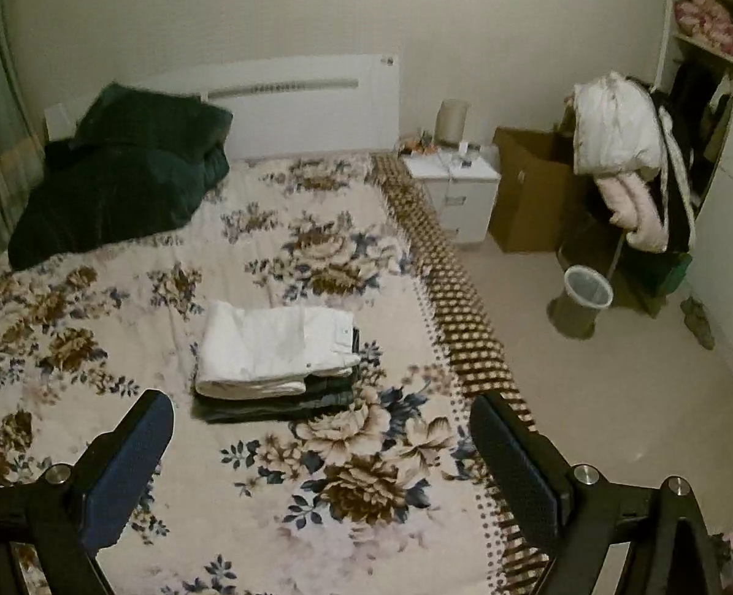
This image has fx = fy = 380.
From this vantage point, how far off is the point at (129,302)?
94.2 cm
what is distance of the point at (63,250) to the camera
106.5 cm
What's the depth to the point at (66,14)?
96.4 cm
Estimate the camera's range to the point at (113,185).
110.9 cm
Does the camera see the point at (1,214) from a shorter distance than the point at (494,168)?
yes
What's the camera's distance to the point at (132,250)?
111.0 cm
